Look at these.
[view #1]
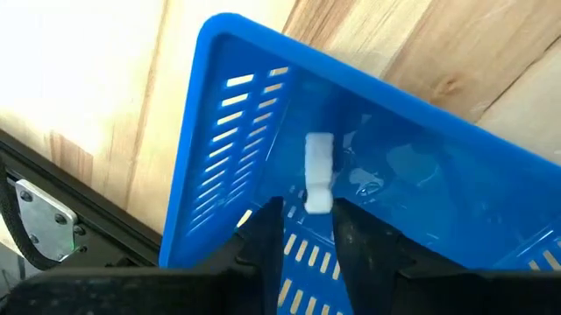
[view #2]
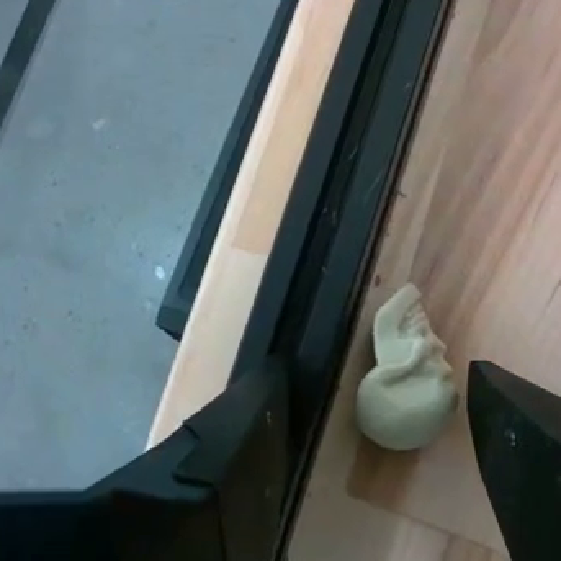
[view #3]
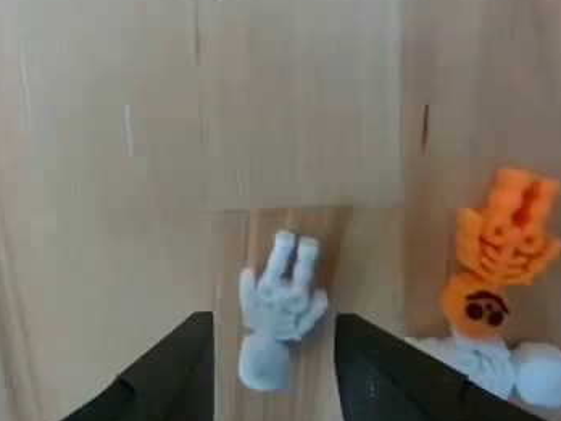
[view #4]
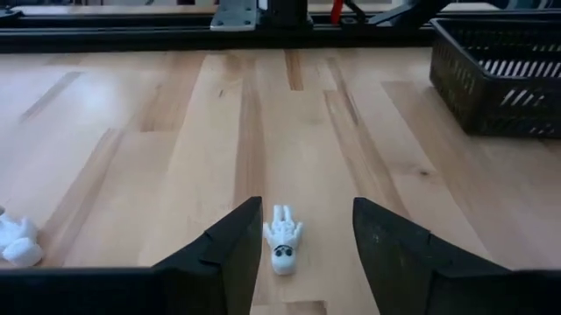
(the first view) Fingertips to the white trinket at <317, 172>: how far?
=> about 22 millimeters
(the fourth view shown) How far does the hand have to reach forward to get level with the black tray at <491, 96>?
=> about 91 millimeters
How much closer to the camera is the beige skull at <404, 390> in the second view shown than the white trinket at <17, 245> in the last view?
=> 27 millimeters
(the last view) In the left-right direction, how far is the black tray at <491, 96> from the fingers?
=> right 125 millimeters
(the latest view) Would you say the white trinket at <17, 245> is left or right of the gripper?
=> left
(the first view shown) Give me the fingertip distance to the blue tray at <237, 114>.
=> about 45 millimeters
